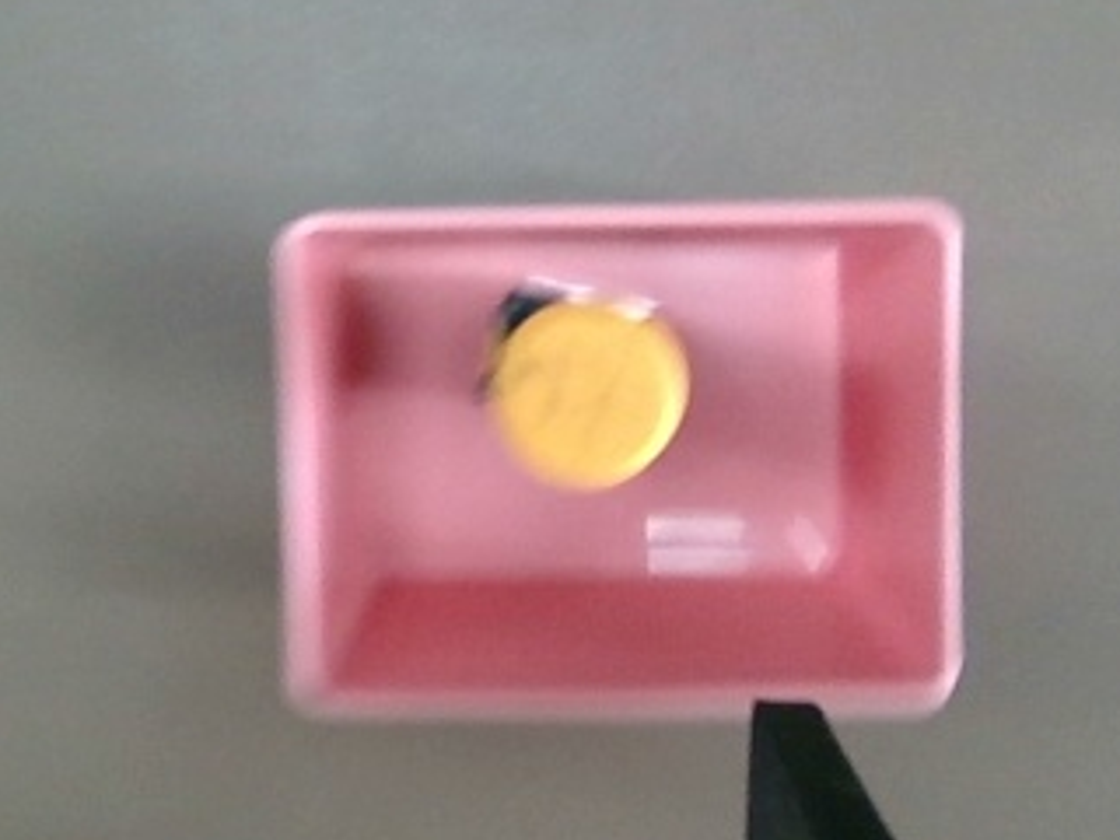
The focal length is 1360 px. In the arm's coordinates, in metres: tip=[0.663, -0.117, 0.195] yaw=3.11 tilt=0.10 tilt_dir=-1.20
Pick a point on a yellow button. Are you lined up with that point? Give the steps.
Yellow button: at (589, 376)
Spot straight below the gripper: (435, 445)
Error right in the image ≈ 0.035 m
Error up in the image ≈ 0.029 m
Image right, in the arm's axes = (cos(yaw), sin(yaw)) = (cos(3.11), sin(3.11)) = (-1.000, 0.032)
Image up, in the arm's axes = (-sin(yaw), cos(yaw)) = (-0.032, -1.000)
Move = error right × image right + error up × image up = 0.035 × (-1.000, 0.032) + 0.029 × (-0.032, -1.000) = (-0.036, -0.028) m
Target = tip + move = (0.663, -0.117) + (-0.036, -0.028) = (0.627, -0.145) m
Length of the move = √((-0.036)² + (-0.028)²) = 0.046 m
Lined up (within 0.02 m)? 0.046 ≥ 0.02, so no
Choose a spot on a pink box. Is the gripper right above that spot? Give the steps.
Pink box: at (775, 565)
Spot straight below the gripper: (435, 445)
Error right in the image ≈ 0.090 m
Error up in the image ≈ -0.032 m
Image right, in the arm's axes = (cos(yaw), sin(yaw)) = (cos(3.11), sin(3.11)) = (-1.000, 0.032)
Image up, in the arm's axes = (-sin(yaw), cos(yaw)) = (-0.032, -1.000)
Move = error right × image right + error up × image up = 0.090 × (-1.000, 0.032) + (-0.032) × (-0.032, -1.000) = (-0.089, 0.035) m
Target = tip + move = (0.663, -0.117) + (-0.089, 0.035) = (0.574, -0.082) m
Length of the move = √((-0.089)² + 0.035²) = 0.096 m
Lined up (within 0.02 m)? 0.096 ≥ 0.02, so no
